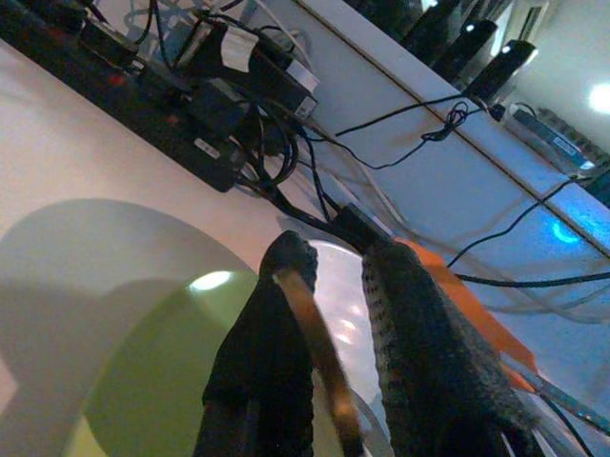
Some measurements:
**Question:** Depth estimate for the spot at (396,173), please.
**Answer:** That's 54.8 centimetres.

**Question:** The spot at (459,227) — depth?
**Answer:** 51.9 centimetres from the camera.

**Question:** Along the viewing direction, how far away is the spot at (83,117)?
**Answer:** Approximately 29.5 centimetres.

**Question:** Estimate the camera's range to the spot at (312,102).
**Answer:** 54.5 centimetres, roughly.

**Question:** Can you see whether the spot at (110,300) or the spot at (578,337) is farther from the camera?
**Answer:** I'd go with the spot at (578,337).

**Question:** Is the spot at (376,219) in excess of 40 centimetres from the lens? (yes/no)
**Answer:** yes

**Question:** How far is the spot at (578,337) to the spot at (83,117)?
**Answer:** Around 58.9 centimetres, point to point.

